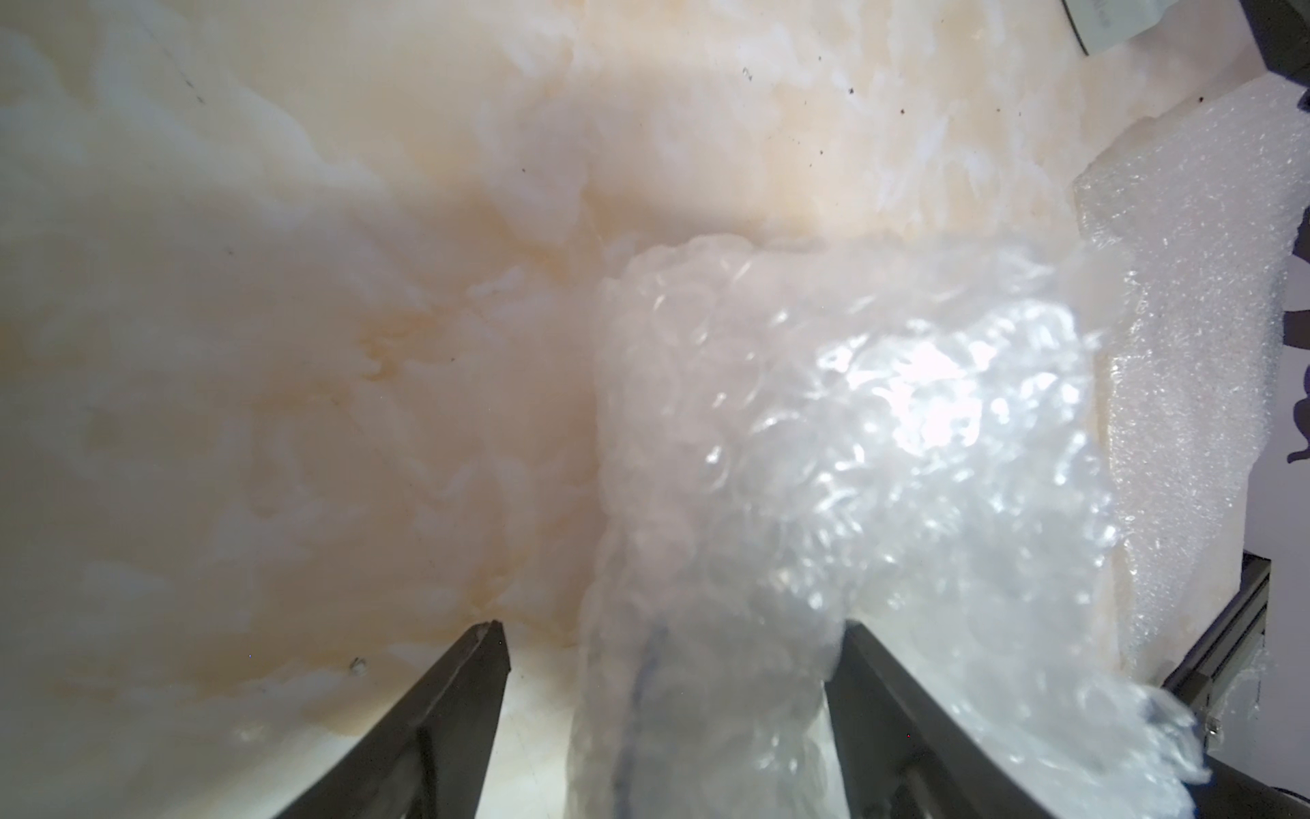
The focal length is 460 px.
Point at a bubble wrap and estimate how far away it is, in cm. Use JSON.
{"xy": [1198, 163], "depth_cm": 29.0}
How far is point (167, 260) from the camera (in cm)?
7.6
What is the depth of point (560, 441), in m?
0.11
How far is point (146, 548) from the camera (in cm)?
7.7
